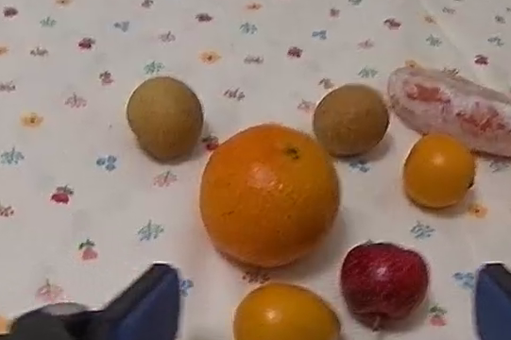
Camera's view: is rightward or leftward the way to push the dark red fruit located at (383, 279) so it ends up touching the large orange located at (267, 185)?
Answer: leftward
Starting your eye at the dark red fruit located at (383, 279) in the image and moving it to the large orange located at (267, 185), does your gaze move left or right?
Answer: left
